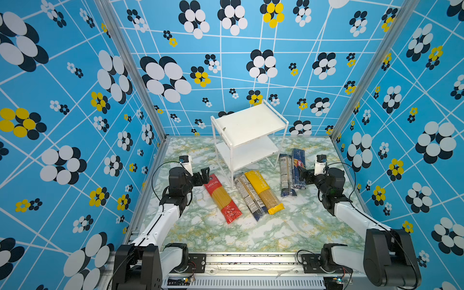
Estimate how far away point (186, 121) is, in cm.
117.2
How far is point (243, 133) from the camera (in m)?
0.778
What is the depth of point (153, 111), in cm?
107.9
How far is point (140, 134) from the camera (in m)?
0.998
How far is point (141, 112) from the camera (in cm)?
101.2
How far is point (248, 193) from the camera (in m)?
0.923
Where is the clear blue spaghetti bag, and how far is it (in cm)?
(244, 187), 94.2 cm
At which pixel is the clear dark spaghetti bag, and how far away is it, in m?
(286, 188), 0.938 m
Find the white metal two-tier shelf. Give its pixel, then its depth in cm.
(244, 137), 76.6 cm
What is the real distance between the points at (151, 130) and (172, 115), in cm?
16.5
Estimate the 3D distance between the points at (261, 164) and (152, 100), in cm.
75.4
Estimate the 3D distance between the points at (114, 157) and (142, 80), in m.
0.438
